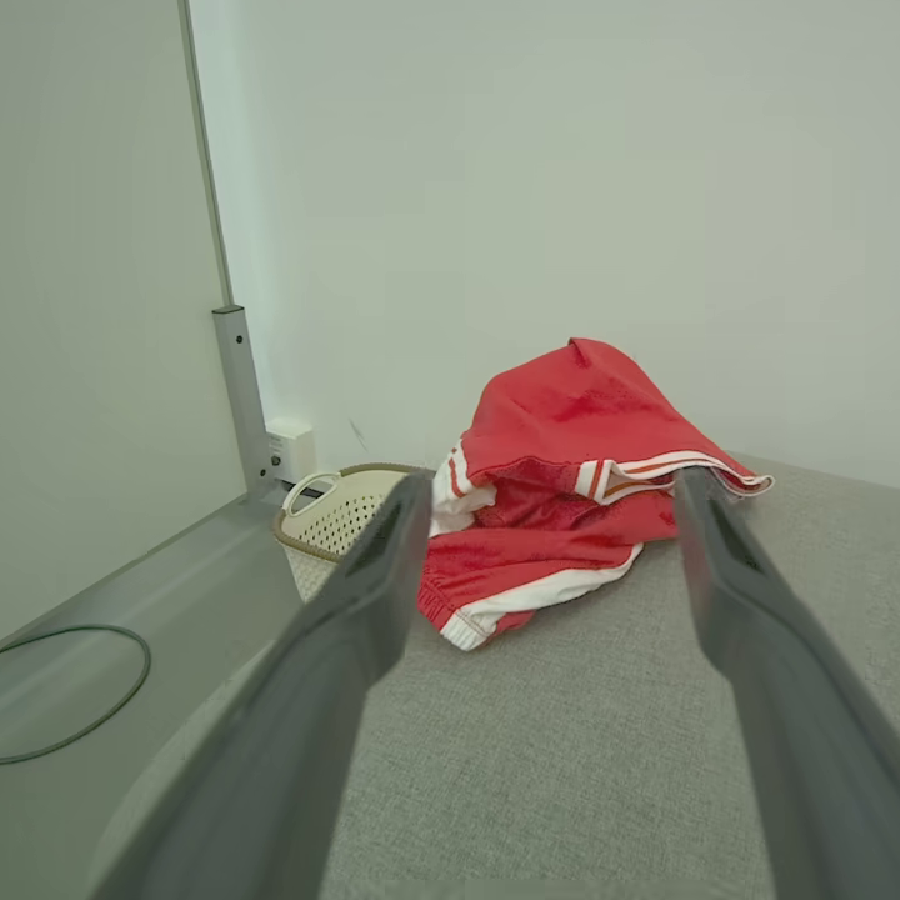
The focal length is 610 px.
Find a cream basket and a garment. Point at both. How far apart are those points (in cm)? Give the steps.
Cream basket: pixel (330, 523), depth ≈ 88.7 cm
Garment: pixel (553, 479), depth ≈ 30.7 cm
Offset in the image plane ≈ 32.9 cm
Depth offset = 88.7 - 30.7 = 58.0 cm
Total distance = √(offset in the image plane² + depth offset²) = √(32.9² + 58.0²) = 66.7 cm
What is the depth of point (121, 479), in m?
0.763
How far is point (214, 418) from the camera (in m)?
0.871
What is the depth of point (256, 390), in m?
0.913
